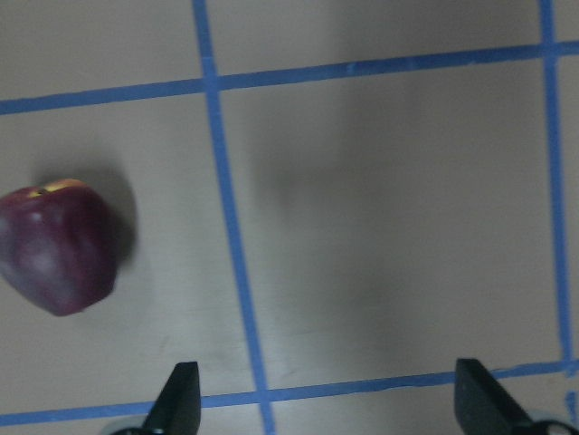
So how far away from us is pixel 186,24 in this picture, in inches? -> 11
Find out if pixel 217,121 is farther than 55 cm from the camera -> No.
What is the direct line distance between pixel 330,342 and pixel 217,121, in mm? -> 191
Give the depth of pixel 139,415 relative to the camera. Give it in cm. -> 35
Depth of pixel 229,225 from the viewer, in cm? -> 32
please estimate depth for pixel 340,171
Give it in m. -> 0.31
